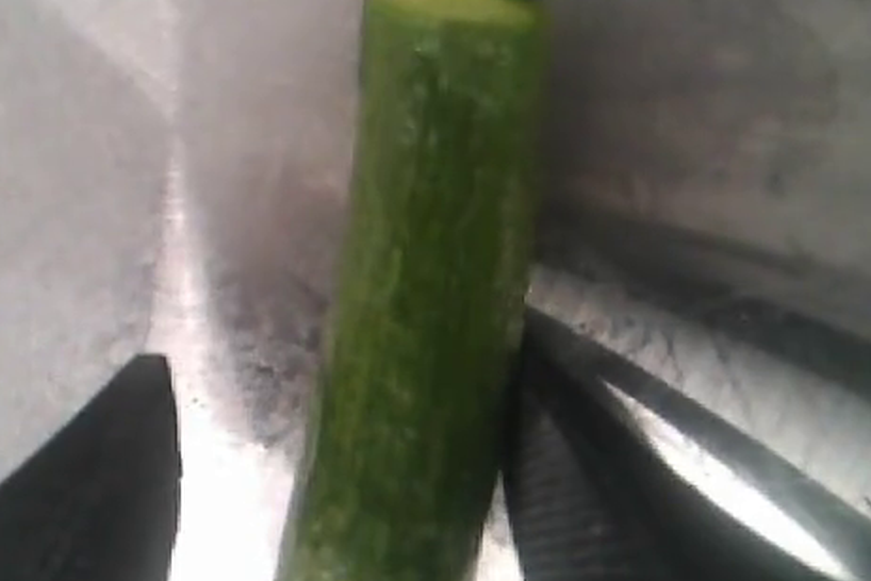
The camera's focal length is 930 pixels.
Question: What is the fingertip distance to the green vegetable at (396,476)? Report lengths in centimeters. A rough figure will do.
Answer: 2 cm

